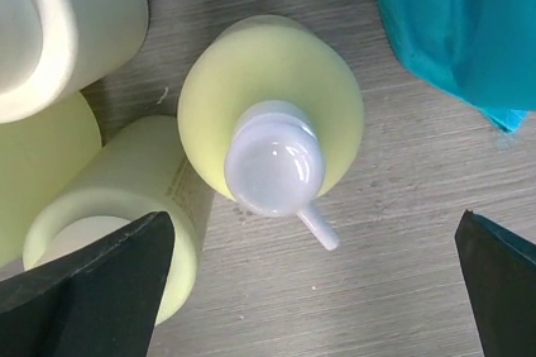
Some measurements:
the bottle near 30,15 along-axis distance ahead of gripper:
5.9cm
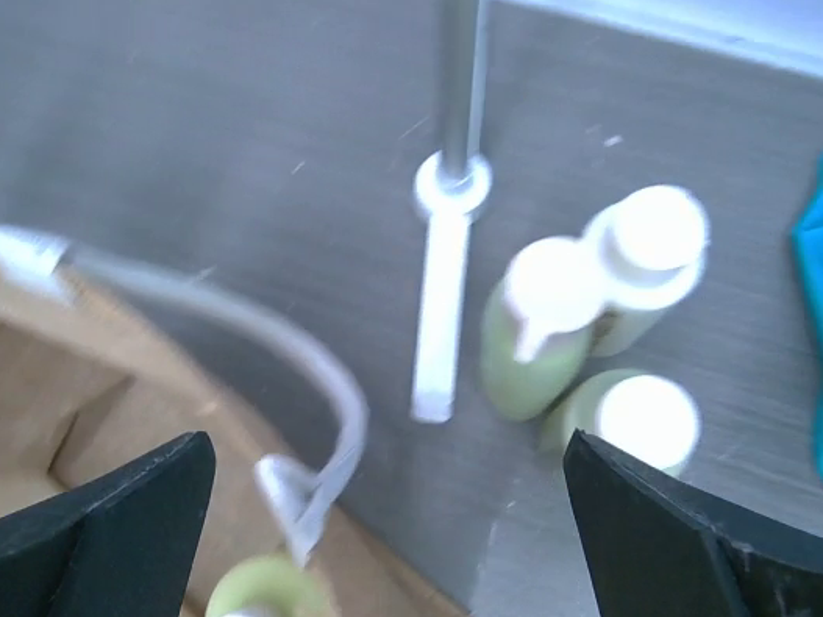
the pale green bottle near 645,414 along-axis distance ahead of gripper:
9.5cm
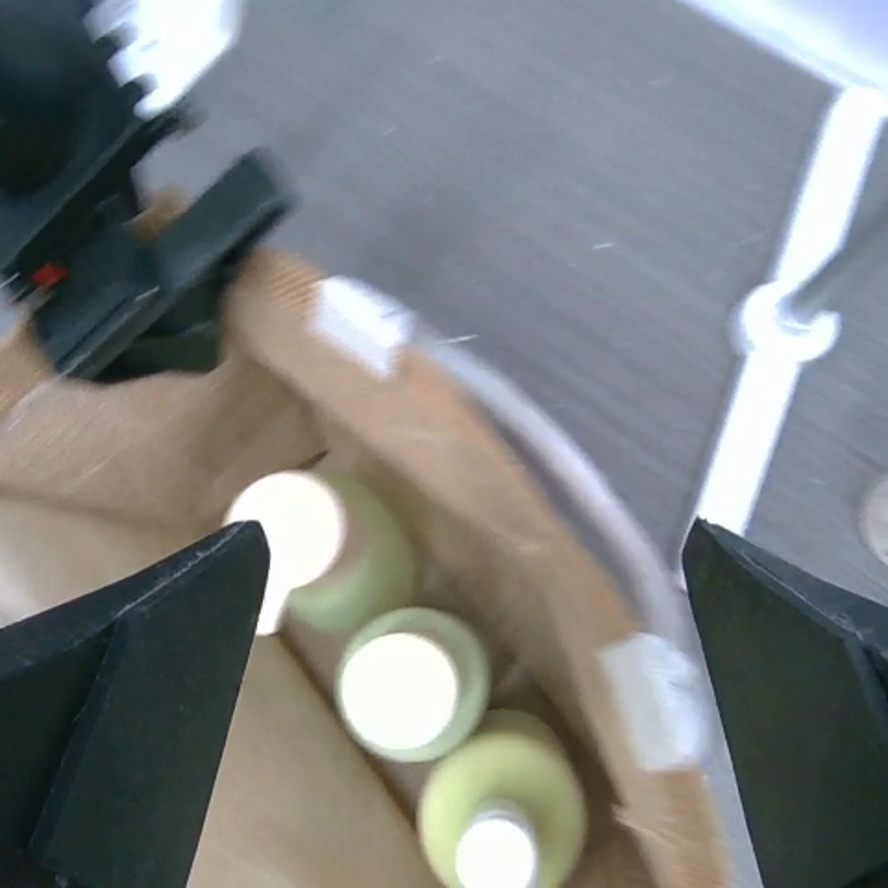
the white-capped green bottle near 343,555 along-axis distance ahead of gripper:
7.9cm
